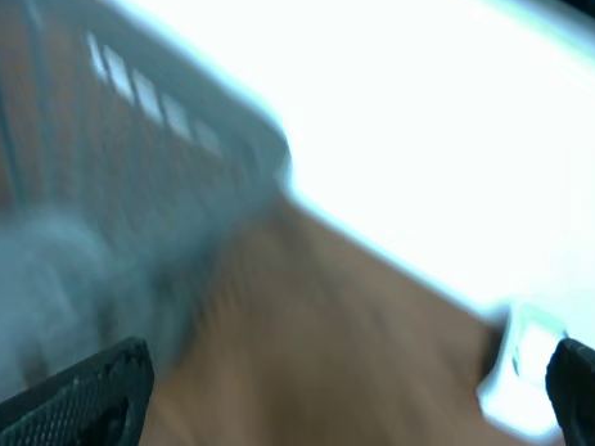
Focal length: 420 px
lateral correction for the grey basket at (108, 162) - Left
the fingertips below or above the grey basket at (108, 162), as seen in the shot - Below
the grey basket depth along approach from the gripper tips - 11.5 in
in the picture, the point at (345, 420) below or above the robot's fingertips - Below
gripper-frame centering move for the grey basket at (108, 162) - Left by 8.6 in / down by 2.1 in
